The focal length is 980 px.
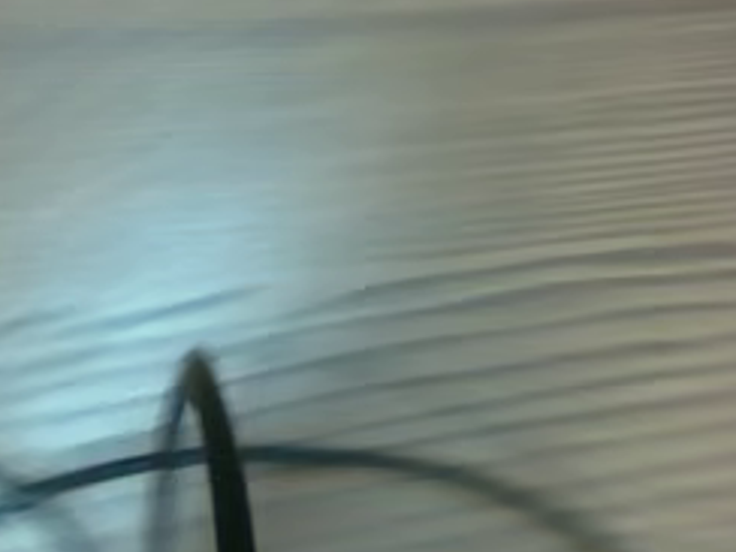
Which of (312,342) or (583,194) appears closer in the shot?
(312,342)

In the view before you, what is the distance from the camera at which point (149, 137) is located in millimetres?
318

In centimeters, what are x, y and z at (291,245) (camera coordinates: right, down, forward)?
(-2.6, -0.9, 32.1)

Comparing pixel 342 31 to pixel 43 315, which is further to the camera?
pixel 342 31

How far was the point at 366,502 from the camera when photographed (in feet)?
1.033

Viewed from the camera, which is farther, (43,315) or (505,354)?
(505,354)

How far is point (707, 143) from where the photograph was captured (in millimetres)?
352

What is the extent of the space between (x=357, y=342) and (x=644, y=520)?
11.2 cm

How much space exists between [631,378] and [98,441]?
0.177 metres

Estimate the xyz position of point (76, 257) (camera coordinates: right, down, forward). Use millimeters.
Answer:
(-94, -6, 308)

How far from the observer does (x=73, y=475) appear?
11.78 inches

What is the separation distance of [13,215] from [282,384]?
0.102m

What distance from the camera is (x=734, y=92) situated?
35.6cm

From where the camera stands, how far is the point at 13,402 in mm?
299

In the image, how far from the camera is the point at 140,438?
11.99 inches

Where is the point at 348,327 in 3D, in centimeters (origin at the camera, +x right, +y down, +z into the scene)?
(-0.7, 1.7, 32.1)

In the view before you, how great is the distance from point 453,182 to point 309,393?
8.5 cm

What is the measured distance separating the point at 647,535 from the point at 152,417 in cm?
16.8

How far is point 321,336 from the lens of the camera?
31.9cm

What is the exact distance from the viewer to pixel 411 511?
1.040 ft

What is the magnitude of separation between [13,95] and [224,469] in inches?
5.48
